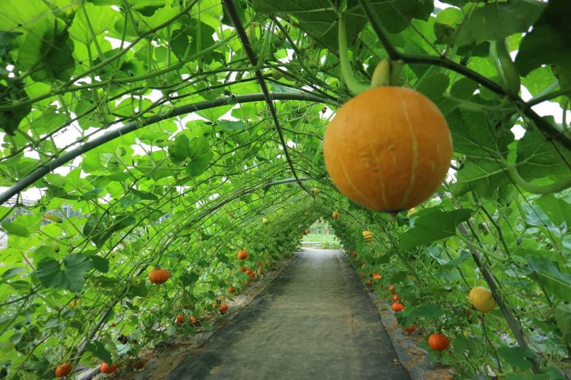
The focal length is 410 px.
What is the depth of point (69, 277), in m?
1.393
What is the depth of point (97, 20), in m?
1.204
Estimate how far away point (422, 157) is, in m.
0.510
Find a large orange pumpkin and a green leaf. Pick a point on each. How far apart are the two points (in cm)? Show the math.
Large orange pumpkin: pixel (388, 148), depth ≈ 50.9 cm
Green leaf: pixel (433, 227), depth ≈ 102.1 cm
Gap in the image plane ≈ 27.9 cm
Depth gap = 102.1 - 50.9 = 51.2 cm
Distance = sqrt(gap in the image plane^2 + depth gap^2) = sqrt(27.9^2 + 51.2^2) = 58.3 cm
